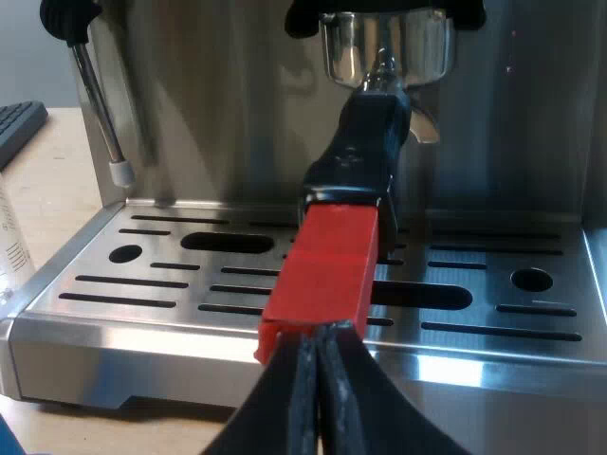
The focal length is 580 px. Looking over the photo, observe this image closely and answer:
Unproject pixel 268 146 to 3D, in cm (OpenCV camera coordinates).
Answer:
(-2.6, -5.5, 34.4)

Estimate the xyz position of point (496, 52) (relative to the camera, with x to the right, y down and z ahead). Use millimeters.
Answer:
(91, -92, 289)

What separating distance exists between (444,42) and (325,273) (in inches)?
5.48

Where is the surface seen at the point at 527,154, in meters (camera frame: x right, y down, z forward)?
(0.116, -0.045, 0.313)

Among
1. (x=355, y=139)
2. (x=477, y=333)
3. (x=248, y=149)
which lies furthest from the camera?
(x=248, y=149)

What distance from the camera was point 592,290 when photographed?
27.4 cm

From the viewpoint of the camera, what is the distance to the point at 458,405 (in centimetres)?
24.6

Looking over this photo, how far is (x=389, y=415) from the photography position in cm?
7.8

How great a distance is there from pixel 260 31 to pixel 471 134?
0.125 meters

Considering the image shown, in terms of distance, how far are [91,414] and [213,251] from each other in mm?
108

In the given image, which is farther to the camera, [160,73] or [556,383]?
[160,73]

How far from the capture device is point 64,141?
25.40 inches

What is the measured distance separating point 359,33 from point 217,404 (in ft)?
0.587

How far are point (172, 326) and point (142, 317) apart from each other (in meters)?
0.018

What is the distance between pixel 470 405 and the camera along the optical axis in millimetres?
244

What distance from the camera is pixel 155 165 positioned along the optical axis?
1.210 feet

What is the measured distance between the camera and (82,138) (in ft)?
2.128

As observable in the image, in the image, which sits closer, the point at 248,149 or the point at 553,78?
the point at 553,78

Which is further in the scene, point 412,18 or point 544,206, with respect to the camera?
point 544,206

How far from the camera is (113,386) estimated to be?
0.943 feet

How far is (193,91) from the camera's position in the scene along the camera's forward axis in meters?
0.336

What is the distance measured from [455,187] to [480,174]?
0.015 m

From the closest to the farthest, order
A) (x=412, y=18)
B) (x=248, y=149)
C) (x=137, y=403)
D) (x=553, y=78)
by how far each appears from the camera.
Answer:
(x=412, y=18) → (x=553, y=78) → (x=137, y=403) → (x=248, y=149)
